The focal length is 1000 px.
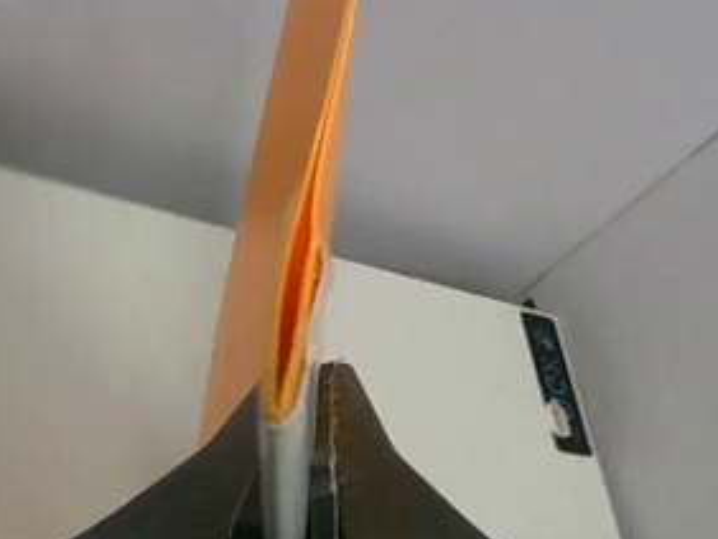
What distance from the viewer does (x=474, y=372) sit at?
63.9cm

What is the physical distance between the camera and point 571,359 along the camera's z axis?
2.346 ft

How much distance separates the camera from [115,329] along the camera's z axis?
498mm

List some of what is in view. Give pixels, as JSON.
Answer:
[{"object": "folder", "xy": [309, 138]}]

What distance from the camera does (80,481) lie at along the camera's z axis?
44.2 centimetres

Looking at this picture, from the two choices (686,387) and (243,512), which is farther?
(686,387)

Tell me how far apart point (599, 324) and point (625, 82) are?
193 mm

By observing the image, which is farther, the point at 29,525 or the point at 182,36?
the point at 182,36

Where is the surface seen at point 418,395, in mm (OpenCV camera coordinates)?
(36, 75, 597)

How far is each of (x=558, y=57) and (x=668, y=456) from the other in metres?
0.265

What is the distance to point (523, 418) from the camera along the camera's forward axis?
0.644 m

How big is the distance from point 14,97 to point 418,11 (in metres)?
0.217

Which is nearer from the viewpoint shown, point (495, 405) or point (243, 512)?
point (243, 512)

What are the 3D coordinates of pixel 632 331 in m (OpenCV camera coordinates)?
(0.186, 0.042, 0.678)

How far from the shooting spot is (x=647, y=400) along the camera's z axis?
2.155ft

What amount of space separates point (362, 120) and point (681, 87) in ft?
0.621

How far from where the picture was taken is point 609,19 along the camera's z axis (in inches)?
21.09

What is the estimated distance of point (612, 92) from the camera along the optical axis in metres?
0.584
